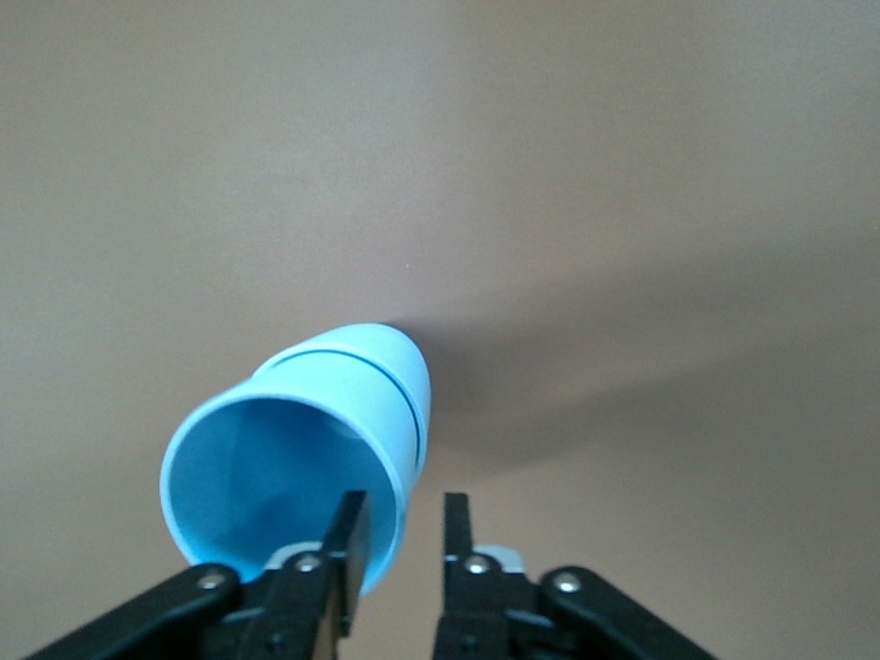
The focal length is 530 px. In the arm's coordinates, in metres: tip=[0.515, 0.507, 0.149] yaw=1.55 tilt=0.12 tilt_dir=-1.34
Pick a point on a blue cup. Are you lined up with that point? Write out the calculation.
Blue cup: pixel (352, 399)
Going straight down, the gripper lands at: (408, 525)
Error right in the picture ≈ -0.019 m
Error up in the picture ≈ 0.038 m
Picture right, in the arm's axes = (cos(yaw), sin(yaw)) = (cos(1.55), sin(1.55)) = (0.021, 1.000)
Picture up, in the arm's axes = (-sin(yaw), cos(yaw)) = (-1.000, 0.021)
Move = error right · picture right + error up · picture up = -0.019 · (0.021, 1.000) + 0.038 · (-1.000, 0.021) = (-0.038, -0.018) m
New position = tip + move = (0.515, 0.507) + (-0.038, -0.018) = (0.477, 0.489) m
Distance to move = √((-0.038)² + (-0.018)²) = 0.042 m
Lined up (within 0.02 m)? 0.042 ≥ 0.02, so no
